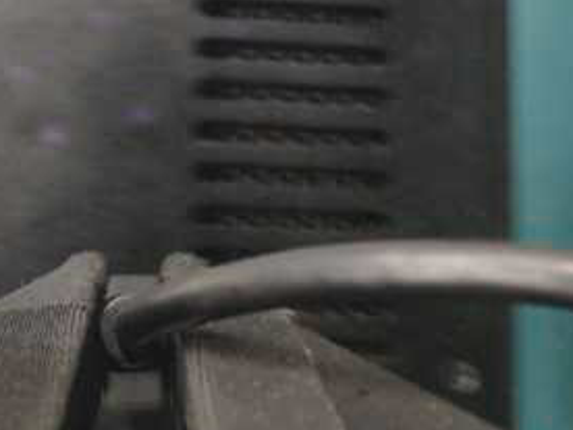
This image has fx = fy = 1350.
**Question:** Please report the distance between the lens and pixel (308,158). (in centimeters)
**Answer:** About 20 centimeters

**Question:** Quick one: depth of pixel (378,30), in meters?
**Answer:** About 0.21 meters

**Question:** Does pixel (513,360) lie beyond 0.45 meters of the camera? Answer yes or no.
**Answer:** No

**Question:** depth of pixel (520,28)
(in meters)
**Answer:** About 0.41 meters

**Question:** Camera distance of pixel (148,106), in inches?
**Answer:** About 8 inches

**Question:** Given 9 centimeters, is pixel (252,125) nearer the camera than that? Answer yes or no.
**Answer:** No

